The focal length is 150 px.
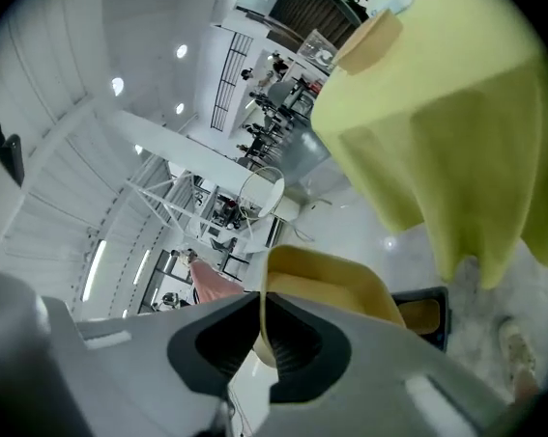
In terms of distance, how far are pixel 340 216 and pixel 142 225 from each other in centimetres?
504.8

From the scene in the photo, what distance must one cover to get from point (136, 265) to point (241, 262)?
3.833 m

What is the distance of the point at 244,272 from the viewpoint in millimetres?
2537

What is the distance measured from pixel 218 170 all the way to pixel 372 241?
5.003 ft

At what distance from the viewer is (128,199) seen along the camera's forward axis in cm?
210.4

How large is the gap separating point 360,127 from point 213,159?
5.276 ft

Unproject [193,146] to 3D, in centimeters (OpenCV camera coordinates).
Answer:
(-86.4, -79.9, 136.6)

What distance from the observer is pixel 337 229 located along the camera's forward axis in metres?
1.091

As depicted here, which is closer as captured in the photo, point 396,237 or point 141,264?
point 396,237

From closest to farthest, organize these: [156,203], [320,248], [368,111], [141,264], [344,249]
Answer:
[368,111] < [344,249] < [320,248] < [156,203] < [141,264]

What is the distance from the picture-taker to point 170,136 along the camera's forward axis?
1269 mm

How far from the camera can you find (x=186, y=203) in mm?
2219

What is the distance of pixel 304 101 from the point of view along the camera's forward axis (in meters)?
2.501

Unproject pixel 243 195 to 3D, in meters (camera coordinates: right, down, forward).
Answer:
(-0.351, -0.266, 1.626)

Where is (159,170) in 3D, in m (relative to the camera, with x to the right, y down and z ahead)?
(-1.557, -0.677, 1.625)

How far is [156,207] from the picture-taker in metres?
1.961

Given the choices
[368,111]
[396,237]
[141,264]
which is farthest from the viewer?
[141,264]

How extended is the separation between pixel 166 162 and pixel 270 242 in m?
1.845

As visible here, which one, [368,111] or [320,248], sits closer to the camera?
[368,111]

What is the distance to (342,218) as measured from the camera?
1095mm

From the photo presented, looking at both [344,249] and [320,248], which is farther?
[320,248]

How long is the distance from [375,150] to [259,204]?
5.218 feet

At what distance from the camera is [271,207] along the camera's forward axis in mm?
1210
